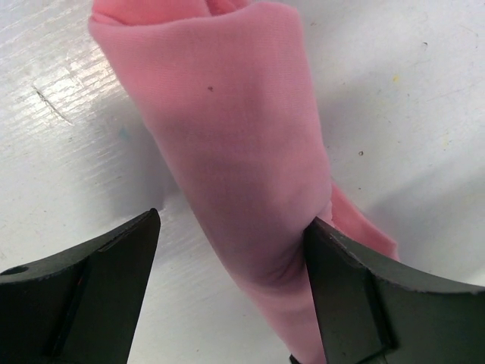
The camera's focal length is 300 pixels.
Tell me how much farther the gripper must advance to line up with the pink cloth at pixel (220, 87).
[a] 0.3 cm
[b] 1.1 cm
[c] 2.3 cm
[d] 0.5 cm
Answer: [c] 2.3 cm
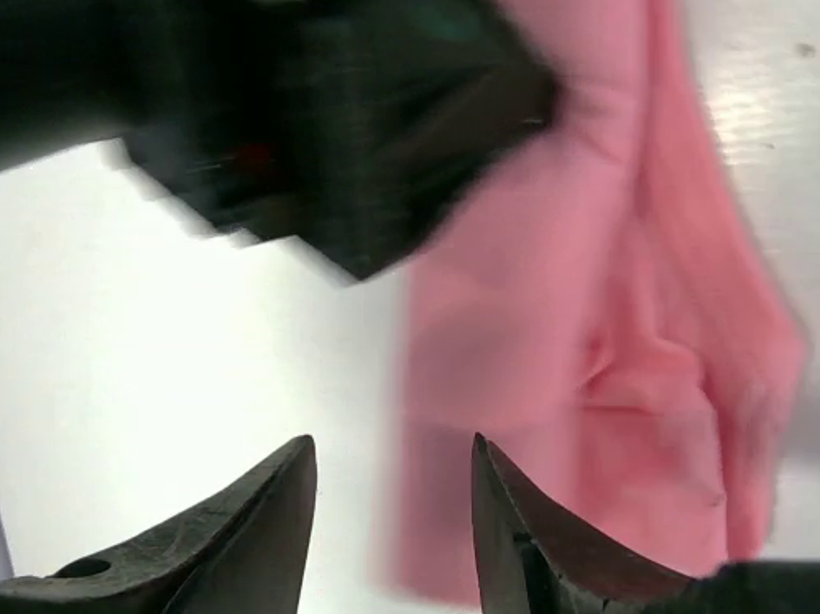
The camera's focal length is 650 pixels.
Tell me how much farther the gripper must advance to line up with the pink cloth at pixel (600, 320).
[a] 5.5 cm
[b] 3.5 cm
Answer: [a] 5.5 cm
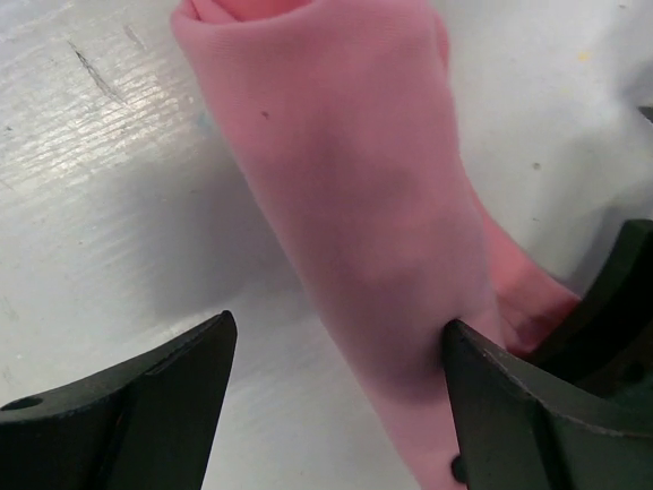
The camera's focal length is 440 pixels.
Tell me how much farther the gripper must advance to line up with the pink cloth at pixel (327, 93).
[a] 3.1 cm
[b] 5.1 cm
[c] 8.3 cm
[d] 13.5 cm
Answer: [a] 3.1 cm
